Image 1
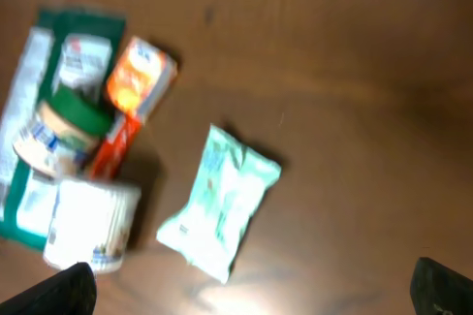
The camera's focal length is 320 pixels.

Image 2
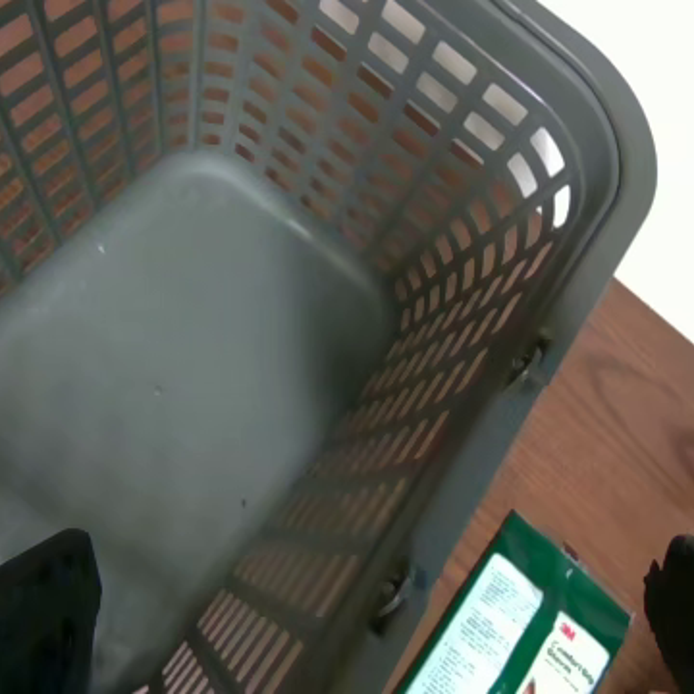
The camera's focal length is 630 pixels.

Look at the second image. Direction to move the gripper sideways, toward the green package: right.
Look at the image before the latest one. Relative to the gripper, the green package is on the left.
